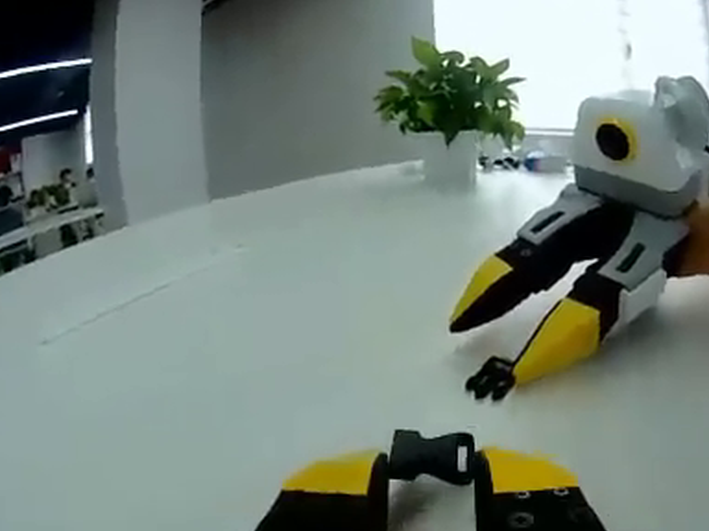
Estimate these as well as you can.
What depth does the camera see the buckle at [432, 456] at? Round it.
That's 5 inches.

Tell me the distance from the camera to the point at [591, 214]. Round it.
Maybe 8 inches.

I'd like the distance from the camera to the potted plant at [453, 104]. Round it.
It's roughly 33 inches from the lens.

